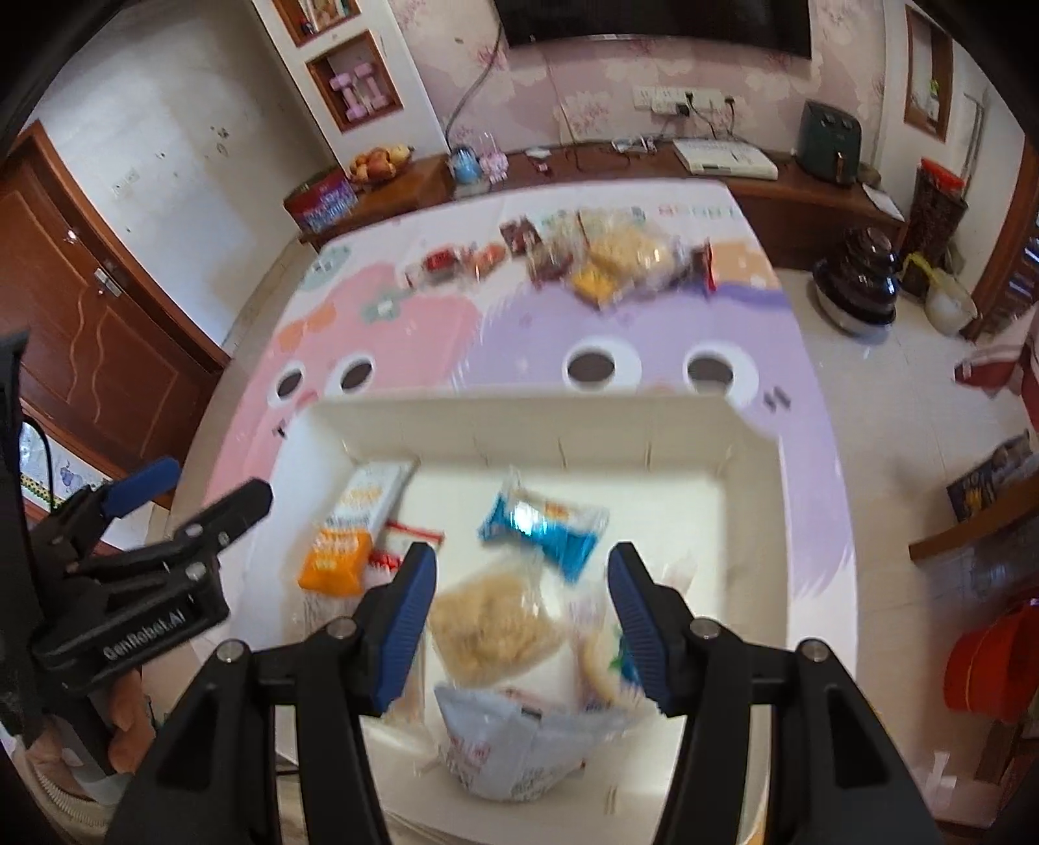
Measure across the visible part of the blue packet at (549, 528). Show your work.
Physical span ≈ 7.4 cm
Edge pixels: (493, 502), (594, 550)
Span in pixels = √((594 - 493)² + (550 - 502)²) = 112 px
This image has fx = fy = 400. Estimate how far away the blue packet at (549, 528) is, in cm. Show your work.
Depth = focal length · physical span / span in pixels = 400 · 7.4 / 112 = 26.4 cm
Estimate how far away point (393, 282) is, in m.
0.464
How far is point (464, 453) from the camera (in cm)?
28.3
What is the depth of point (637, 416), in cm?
22.1
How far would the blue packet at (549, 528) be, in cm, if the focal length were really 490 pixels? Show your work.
Depth = focal length · physical span / span in pixels = 490 · 7.4 / 112 = 32.4 cm
